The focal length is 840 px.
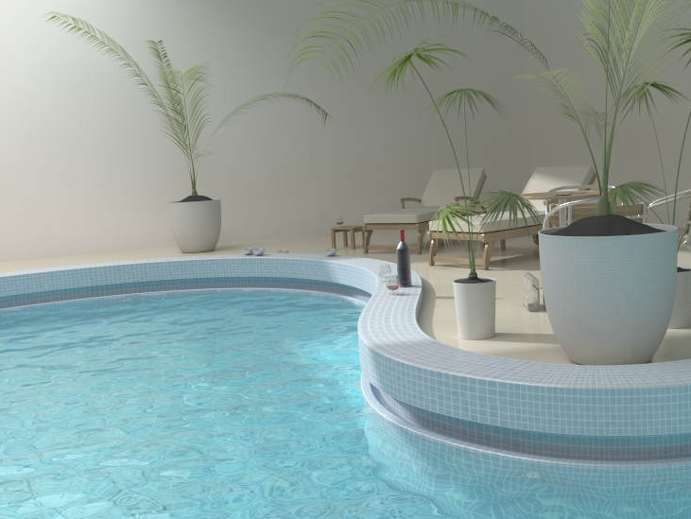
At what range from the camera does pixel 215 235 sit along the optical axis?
34.9ft

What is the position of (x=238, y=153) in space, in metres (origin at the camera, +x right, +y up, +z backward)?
(-1.48, 1.47, -11.76)

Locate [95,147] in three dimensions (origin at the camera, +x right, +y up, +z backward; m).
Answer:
(-3.27, 1.46, -11.20)

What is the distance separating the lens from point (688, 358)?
13.1 feet

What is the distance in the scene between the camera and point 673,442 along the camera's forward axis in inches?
136

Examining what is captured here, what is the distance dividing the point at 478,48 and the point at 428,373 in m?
9.74

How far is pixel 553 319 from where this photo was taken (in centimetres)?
402

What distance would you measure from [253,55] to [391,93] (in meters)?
2.09

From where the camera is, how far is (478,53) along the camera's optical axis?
41.6ft

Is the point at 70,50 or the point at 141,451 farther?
the point at 70,50

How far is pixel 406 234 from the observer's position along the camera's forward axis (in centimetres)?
1133

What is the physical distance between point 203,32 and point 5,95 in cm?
265

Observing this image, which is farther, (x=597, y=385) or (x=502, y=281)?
(x=502, y=281)

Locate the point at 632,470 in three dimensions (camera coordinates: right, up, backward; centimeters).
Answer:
(116, -85, -334)

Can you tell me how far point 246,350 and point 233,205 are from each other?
599 cm

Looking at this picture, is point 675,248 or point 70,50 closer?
point 675,248

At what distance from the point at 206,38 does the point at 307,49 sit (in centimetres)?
141

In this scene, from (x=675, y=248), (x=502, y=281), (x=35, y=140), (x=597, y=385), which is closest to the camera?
(x=597, y=385)

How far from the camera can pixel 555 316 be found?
3990 millimetres

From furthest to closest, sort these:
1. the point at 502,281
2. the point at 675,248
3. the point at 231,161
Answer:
the point at 231,161
the point at 502,281
the point at 675,248

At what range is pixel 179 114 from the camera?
35.2 ft

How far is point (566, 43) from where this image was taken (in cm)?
1184

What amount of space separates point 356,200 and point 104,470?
8.81 metres
